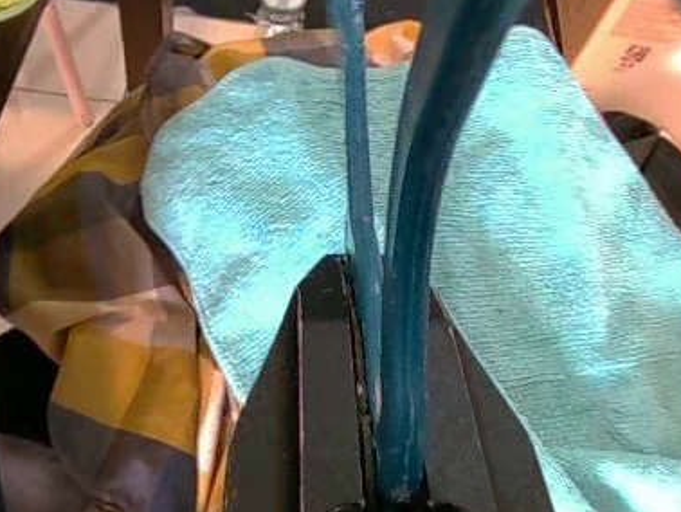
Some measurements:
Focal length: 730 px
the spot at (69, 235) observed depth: 30.4 cm.
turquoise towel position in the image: (568, 278)
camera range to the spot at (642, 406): 25.9 cm.
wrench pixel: Wrench not visible.
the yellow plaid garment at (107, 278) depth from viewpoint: 29.4 cm.
